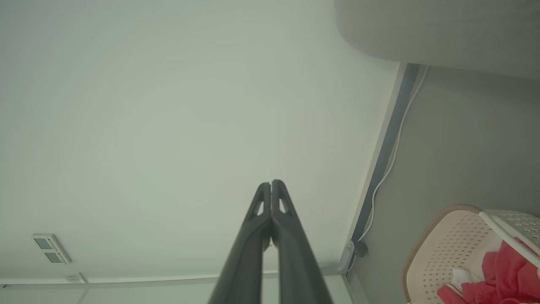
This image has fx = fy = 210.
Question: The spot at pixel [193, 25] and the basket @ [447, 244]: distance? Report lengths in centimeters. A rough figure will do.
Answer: approximately 74 cm

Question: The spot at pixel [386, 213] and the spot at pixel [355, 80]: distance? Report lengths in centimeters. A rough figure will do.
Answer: approximately 48 cm

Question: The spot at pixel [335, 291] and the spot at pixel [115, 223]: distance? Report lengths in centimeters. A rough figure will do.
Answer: approximately 91 cm

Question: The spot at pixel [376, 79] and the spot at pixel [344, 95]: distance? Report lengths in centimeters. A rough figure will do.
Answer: approximately 11 cm

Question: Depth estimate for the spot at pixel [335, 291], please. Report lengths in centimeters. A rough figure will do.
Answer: approximately 87 cm

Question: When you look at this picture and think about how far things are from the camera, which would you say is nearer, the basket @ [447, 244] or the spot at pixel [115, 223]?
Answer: the basket @ [447, 244]

